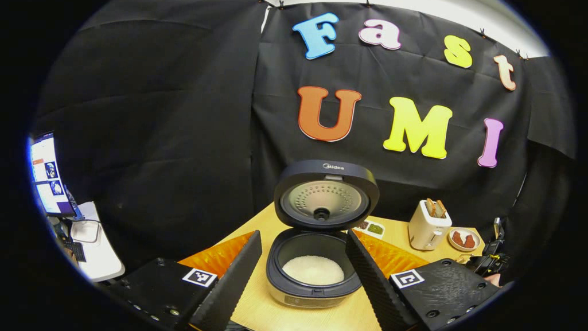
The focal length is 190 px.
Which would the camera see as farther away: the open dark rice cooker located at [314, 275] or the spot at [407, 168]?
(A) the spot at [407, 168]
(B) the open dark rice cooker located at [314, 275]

A

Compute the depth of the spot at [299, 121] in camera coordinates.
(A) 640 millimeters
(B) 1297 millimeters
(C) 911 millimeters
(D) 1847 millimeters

C

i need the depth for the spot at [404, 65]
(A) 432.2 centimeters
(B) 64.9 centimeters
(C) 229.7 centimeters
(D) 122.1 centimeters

B

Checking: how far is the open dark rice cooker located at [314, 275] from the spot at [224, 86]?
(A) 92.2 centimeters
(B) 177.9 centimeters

A

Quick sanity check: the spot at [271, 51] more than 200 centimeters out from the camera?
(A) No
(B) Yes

A

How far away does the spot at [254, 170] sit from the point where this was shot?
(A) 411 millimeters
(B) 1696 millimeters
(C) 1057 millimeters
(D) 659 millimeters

C

